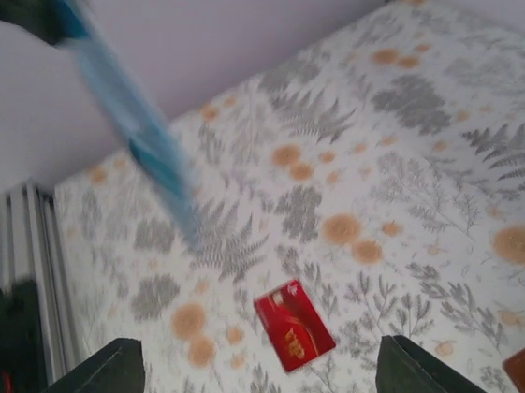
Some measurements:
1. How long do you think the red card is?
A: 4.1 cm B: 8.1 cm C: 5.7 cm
B: 8.1 cm
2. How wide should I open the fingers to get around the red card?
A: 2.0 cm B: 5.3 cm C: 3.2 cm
B: 5.3 cm
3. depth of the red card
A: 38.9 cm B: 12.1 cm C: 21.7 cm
A: 38.9 cm
